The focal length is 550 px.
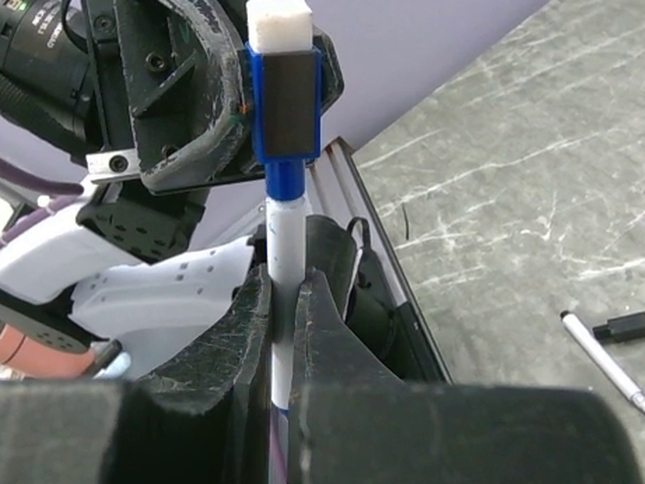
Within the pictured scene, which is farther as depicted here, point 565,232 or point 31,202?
point 31,202

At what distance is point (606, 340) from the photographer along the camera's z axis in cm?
36.3

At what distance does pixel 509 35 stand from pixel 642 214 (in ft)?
0.945

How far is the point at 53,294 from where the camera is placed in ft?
1.432

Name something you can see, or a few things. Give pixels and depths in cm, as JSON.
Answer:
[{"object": "thin loose pen", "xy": [606, 365], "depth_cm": 35.2}, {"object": "white-barrelled pen", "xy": [287, 239], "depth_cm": 12.3}, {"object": "blue cap", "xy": [284, 100], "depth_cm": 10.2}, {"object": "small black cap", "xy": [631, 329], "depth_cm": 34.8}]

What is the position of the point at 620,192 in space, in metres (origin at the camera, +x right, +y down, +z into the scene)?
(0.224, -0.038, 0.415)

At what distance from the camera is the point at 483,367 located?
0.411 meters

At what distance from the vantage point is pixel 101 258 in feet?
1.263

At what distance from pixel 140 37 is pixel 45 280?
12.29 inches

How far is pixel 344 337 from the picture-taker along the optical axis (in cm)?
9.6

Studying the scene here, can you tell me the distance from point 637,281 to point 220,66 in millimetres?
350

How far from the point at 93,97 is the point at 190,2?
13.0 cm

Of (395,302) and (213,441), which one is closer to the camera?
(213,441)

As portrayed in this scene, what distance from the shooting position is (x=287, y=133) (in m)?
0.105

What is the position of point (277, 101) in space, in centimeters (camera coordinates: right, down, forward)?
(-0.8, -2.6, 10.2)

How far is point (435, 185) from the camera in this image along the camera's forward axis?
1.784 ft

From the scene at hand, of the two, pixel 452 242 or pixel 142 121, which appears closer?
pixel 142 121

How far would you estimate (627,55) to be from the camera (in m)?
0.479
